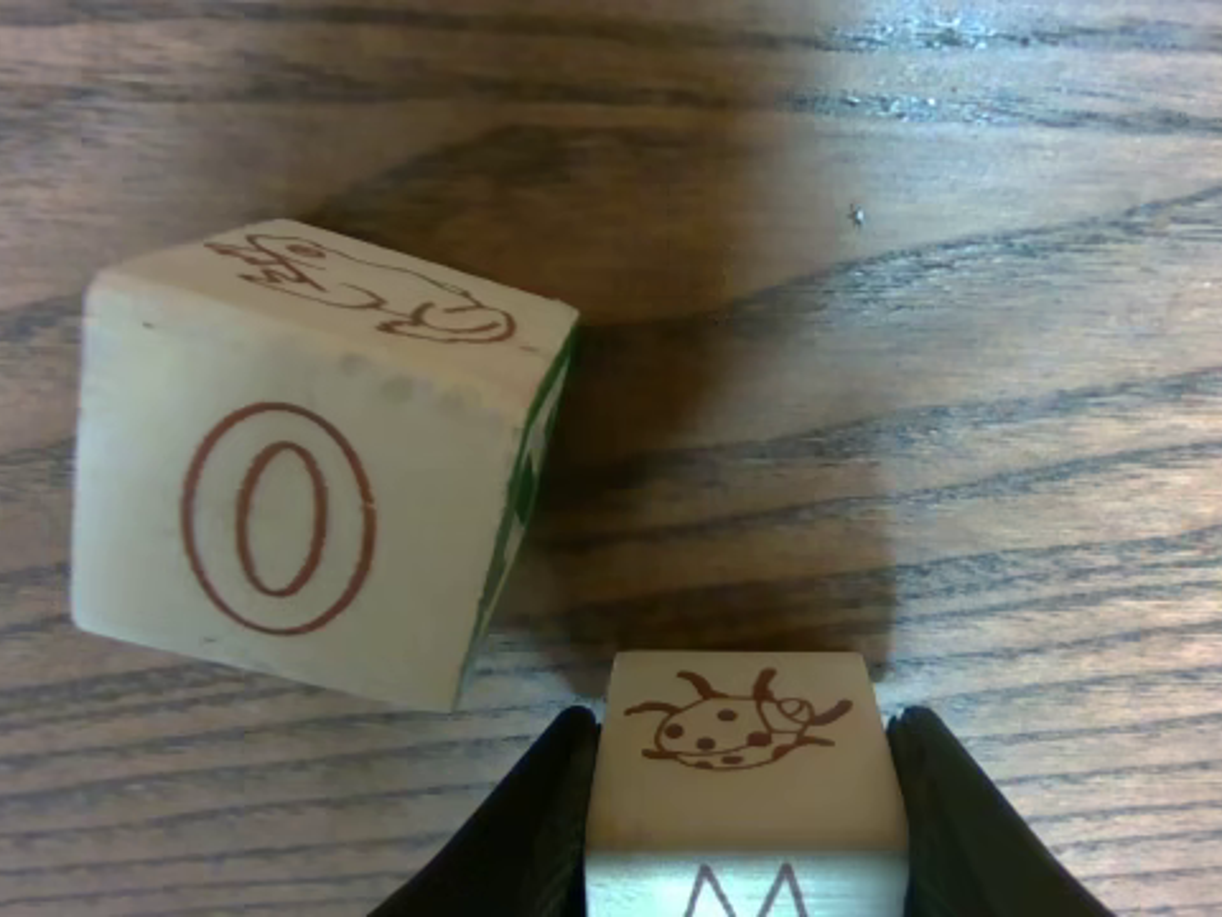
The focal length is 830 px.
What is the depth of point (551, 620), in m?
0.10
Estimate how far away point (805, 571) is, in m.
0.10
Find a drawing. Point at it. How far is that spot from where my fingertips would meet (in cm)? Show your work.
Where the fingertips would meet: pixel (728, 753), depth: about 9.5 cm
Drawing: pixel (724, 734), depth: about 8.7 cm
Ahead = object depth - fingertip depth = 8.7 - 9.5 = -0.8 cm
Right of the fingertips: about 0.0 cm
Down from the fingertips: about -0.5 cm
Straight-line distance = sqrt(ahead^2 + right^2 + down^2) = sqrt((-0.8)^2 + 0.0^2 + (-0.5)^2) = 0.9 cm
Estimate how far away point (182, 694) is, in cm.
10.3
